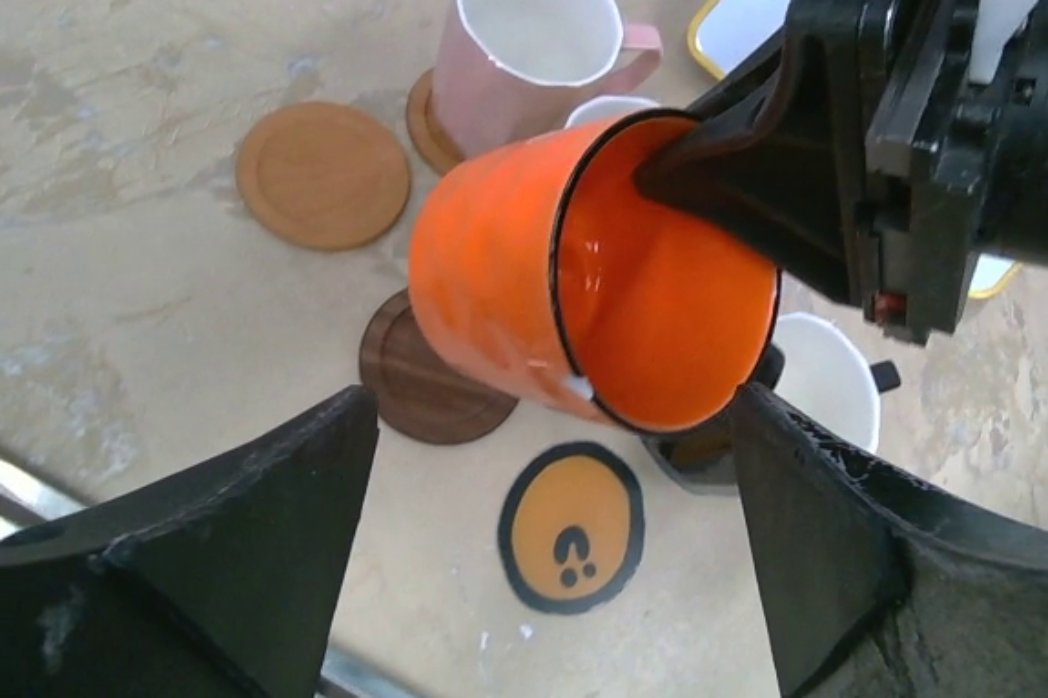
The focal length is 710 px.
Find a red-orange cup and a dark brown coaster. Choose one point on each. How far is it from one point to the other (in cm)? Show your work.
Red-orange cup: pixel (547, 276), depth: about 16.4 cm
Dark brown coaster: pixel (429, 376), depth: about 37.6 cm
Offset across the image: about 9.2 cm
Depth offset = 37.6 - 16.4 = 21.2 cm
Total distance = sqrt(offset across the image^2 + depth offset^2) = sqrt(9.2^2 + 21.2^2) = 23.1 cm
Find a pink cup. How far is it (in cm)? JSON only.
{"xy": [529, 39], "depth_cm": 39.7}
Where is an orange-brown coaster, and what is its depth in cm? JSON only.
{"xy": [323, 174], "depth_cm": 39.0}
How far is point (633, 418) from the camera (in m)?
0.20
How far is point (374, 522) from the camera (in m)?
0.35
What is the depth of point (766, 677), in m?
0.40
